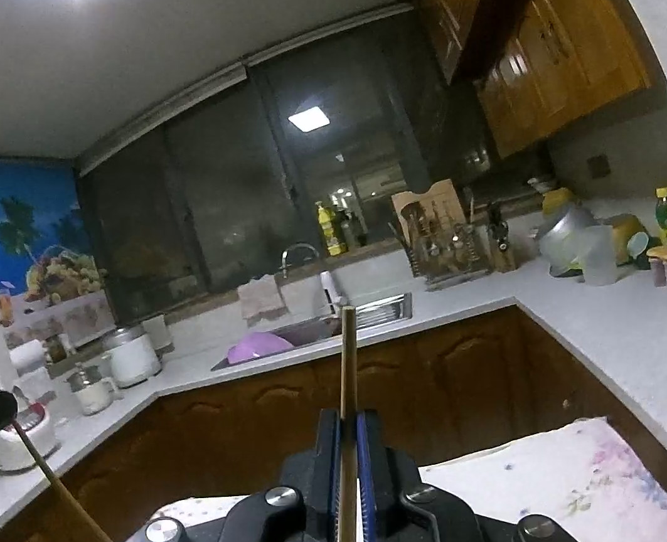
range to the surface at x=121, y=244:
2.20 meters
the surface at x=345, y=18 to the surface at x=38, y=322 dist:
2.27 meters
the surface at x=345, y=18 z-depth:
1.78 meters
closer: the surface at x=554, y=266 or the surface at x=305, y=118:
the surface at x=554, y=266
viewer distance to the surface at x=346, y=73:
1.86 meters
